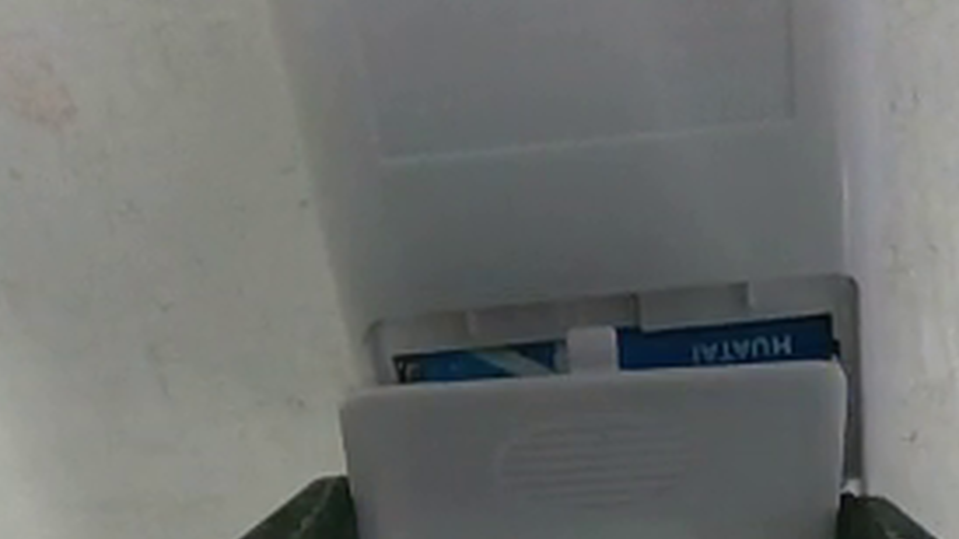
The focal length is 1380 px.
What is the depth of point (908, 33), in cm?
13.9
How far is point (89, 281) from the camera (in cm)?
15.2
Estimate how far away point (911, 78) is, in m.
0.142
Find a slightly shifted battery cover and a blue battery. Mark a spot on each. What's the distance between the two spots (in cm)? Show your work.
Slightly shifted battery cover: at (624, 502), depth ~ 14.1 cm
Blue battery: at (775, 337), depth ~ 13.8 cm
Gap across the image ~ 2.2 cm
Depth gap = 14.1 - 13.8 = 0.3 cm
Straight-line distance = sqrt(gap across the image**2 + depth gap**2) = sqrt(2.2**2 + 0.3**2) = 2.2 cm
